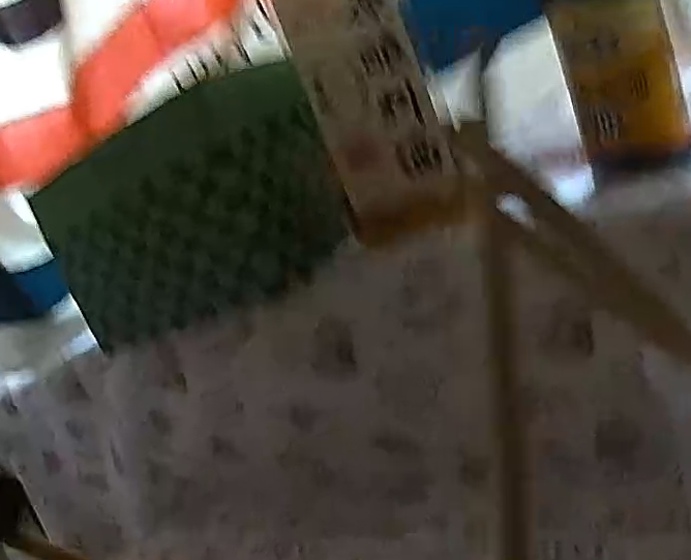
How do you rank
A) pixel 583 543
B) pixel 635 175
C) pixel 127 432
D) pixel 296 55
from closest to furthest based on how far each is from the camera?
1. pixel 583 543
2. pixel 635 175
3. pixel 296 55
4. pixel 127 432

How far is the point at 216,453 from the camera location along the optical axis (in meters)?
0.44

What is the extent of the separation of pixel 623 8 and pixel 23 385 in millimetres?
549

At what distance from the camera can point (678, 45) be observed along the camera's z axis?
0.27 meters

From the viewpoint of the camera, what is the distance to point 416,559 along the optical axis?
1.026 ft

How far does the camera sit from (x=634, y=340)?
0.940 ft

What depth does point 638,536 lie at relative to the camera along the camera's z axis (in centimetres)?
26.0

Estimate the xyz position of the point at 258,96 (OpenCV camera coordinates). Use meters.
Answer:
(-0.051, -0.104, 0.346)

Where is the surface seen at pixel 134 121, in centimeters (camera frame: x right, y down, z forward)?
(-11.8, -9.3, 33.6)

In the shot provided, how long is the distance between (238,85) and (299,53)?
0.04 m

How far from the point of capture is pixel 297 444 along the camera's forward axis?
1.318 ft

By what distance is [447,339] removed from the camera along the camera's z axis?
0.33 m

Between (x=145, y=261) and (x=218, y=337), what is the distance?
2.67 inches

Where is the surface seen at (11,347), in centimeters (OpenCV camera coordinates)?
(-30.3, 3.9, 51.8)

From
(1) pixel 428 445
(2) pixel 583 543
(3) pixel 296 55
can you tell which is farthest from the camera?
(1) pixel 428 445

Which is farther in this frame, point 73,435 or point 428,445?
point 73,435

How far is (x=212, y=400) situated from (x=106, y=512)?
0.25 metres

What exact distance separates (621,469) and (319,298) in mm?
194

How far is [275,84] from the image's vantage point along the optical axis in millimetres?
361

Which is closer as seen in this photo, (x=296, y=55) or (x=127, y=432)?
(x=296, y=55)

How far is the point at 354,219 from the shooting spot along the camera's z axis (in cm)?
35.1

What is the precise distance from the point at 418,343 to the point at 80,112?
33.7 centimetres
